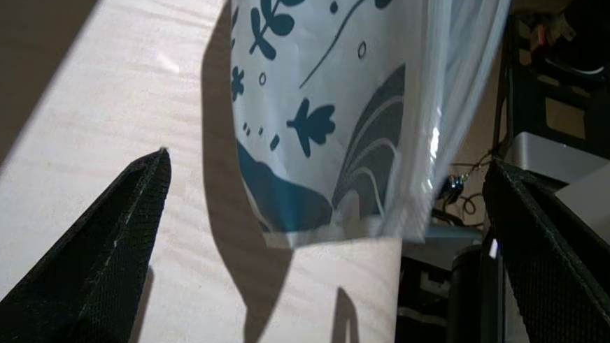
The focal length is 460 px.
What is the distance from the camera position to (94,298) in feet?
0.257

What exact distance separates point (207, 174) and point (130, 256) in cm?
13.8

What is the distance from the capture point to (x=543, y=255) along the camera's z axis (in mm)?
93

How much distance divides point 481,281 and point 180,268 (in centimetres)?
37.0

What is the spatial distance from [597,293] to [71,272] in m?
0.093

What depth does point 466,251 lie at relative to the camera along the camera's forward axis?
0.548 meters

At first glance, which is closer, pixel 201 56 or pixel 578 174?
pixel 201 56

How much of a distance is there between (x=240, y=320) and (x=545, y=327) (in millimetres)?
141

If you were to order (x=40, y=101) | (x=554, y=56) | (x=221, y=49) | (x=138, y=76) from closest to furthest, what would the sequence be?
(x=40, y=101) < (x=138, y=76) < (x=221, y=49) < (x=554, y=56)

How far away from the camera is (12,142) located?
0.682 feet

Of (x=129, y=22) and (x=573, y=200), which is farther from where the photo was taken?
(x=573, y=200)

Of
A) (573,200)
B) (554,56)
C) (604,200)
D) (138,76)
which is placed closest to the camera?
(138,76)

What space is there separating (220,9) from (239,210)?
0.135 metres

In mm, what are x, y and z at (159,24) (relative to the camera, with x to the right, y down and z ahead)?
(-85, -85, 264)

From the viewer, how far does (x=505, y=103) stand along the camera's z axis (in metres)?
0.558

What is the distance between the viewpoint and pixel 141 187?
0.103m

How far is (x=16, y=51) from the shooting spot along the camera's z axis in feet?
0.752

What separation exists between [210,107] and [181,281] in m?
0.097

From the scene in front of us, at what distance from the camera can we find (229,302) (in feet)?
0.676

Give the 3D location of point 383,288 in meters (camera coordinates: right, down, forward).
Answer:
(0.041, 0.061, 0.237)

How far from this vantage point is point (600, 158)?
0.522m

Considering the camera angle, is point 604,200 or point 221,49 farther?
point 604,200

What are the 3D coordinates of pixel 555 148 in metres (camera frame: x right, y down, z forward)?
(0.277, -0.025, 0.511)
